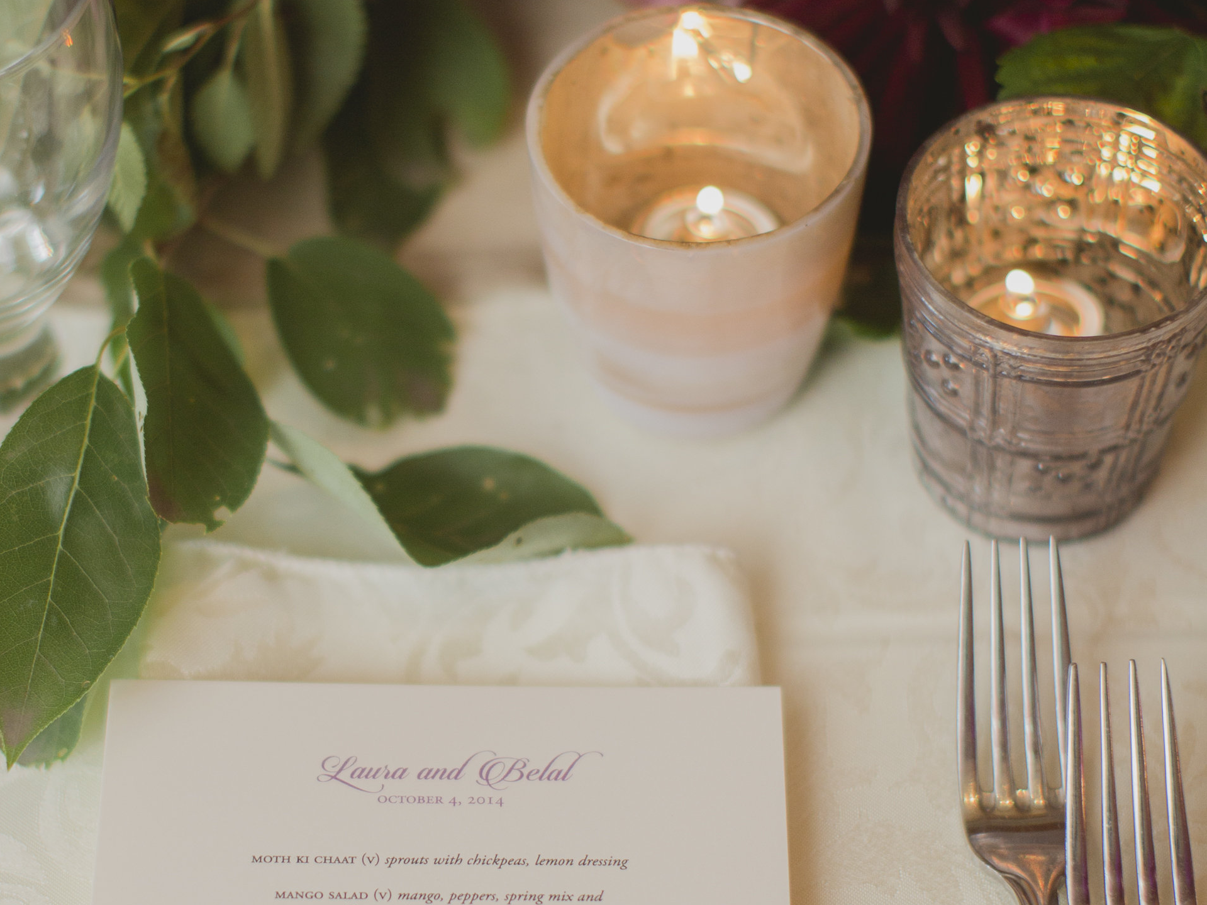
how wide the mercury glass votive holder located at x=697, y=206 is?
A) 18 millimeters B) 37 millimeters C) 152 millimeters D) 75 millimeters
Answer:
D)
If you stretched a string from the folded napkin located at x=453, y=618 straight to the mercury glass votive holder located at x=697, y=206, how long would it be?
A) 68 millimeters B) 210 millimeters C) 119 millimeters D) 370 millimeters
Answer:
C)
